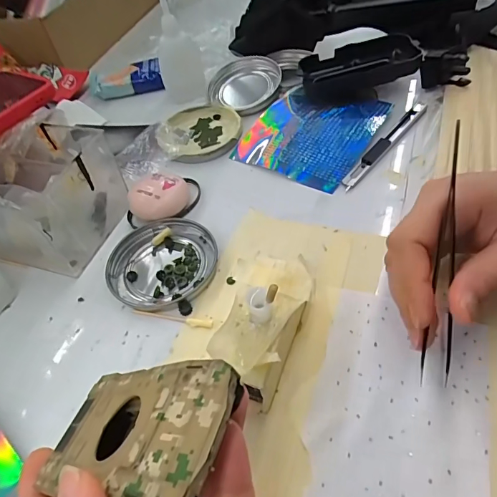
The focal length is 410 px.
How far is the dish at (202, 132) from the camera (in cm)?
39.6
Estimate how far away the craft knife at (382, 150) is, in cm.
35.1
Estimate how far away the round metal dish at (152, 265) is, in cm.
29.7
